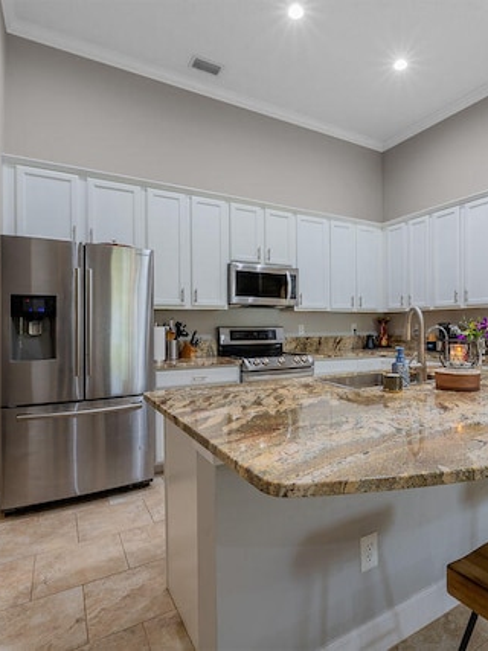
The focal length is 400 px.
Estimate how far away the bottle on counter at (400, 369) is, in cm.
183.1
